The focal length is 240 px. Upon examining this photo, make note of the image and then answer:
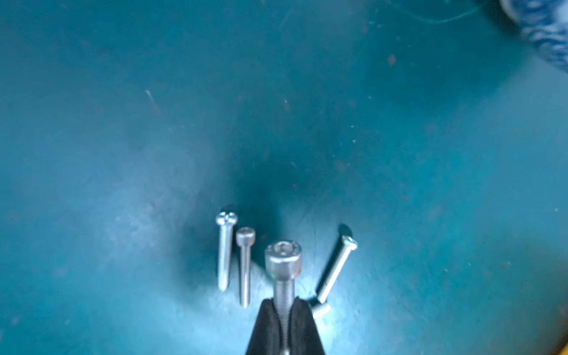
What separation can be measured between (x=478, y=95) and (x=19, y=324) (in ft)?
0.732

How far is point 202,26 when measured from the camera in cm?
9.4

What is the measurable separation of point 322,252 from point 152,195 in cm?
7.9

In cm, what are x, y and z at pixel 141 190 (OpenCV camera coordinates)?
(-5.8, 0.5, 10.1)

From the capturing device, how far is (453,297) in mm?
133

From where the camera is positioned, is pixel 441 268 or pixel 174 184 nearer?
pixel 174 184

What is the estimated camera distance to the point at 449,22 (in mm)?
107

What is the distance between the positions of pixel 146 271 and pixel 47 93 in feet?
0.242

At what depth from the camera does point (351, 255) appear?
12.0 cm

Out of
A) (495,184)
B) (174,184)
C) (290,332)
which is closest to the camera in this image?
(290,332)

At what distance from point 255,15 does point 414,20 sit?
0.223ft

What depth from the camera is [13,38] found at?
86 mm

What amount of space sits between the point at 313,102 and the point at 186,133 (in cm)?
5.4

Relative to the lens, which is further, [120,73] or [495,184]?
[495,184]

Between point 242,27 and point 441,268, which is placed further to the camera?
point 441,268

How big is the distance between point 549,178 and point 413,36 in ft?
0.351

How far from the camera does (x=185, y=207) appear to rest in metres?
0.104

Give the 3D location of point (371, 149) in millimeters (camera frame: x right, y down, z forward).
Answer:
(40, -12, 112)

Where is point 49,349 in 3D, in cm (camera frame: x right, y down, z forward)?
(-10.0, 6.9, 10.6)

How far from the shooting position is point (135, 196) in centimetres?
10.1

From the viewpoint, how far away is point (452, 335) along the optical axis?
0.138 meters

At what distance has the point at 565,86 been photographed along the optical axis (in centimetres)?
12.2

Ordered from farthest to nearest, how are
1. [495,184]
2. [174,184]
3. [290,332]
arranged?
[495,184]
[174,184]
[290,332]
